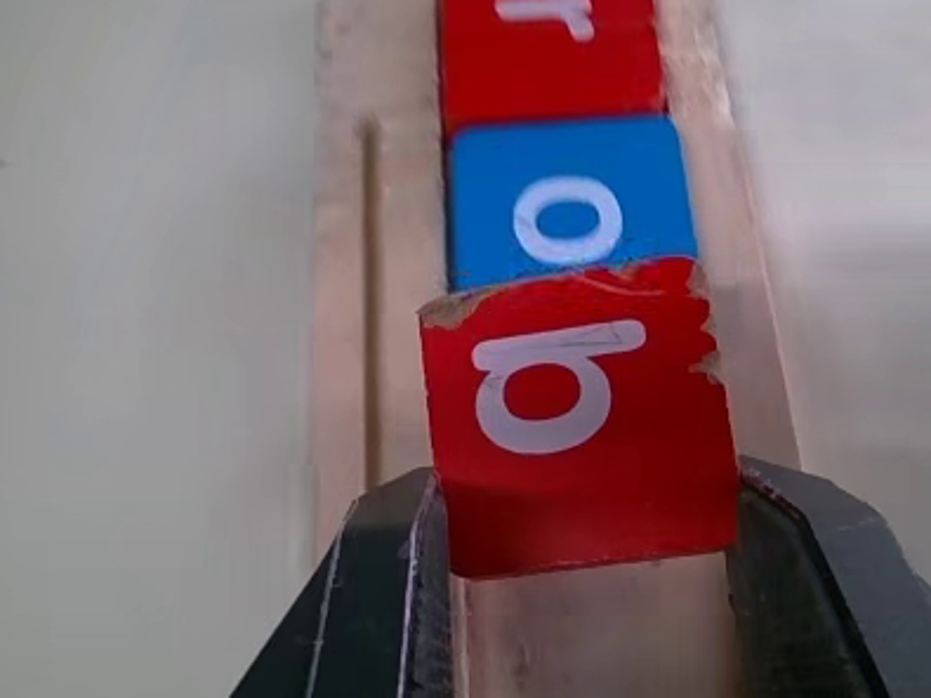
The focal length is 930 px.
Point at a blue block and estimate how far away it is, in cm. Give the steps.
Pixel: (552, 196)
Edges: (452, 212), (685, 178)
Size in the image = √((685 - 452)² + (212 - 178)²) = 235 px
Actual size ≈ 3.1 cm
Depth = focal length × actual size / size in the image = 930 × 3.1 / 235 = 12.3 cm
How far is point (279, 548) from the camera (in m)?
0.12
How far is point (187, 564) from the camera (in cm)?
11.9
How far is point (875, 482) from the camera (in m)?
0.12
